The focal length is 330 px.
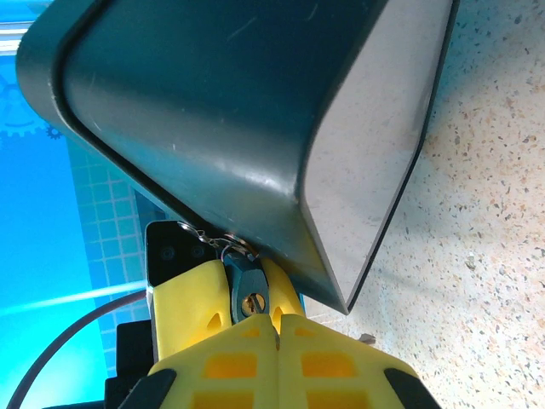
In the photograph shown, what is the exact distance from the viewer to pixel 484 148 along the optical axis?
0.560 ft

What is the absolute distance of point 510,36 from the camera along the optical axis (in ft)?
0.482

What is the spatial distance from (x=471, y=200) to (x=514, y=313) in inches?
2.43

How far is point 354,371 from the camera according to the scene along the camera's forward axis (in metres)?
0.063

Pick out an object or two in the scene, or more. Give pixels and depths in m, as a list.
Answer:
- tin [238,102]: 0.054 m
- tiny bluish padlock [245,279]: 0.110 m
- table [494,213]: 0.171 m
- thin key [277,339]: 0.075 m

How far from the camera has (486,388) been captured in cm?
19.5

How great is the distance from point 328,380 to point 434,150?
0.188 m

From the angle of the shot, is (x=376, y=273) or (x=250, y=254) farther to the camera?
(x=376, y=273)

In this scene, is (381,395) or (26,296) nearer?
(381,395)

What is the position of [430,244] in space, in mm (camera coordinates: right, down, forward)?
(108, 25, 228)

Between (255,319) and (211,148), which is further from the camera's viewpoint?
(255,319)

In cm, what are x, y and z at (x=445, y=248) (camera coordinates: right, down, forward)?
(11.0, 2.6, 21.3)

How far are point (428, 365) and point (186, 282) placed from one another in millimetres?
219

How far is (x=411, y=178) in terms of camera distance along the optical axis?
23.8cm

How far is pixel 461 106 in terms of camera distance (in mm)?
181

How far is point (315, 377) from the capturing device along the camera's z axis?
0.200 feet

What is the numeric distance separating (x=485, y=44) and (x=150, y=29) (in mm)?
165

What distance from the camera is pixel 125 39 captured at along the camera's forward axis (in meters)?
0.065
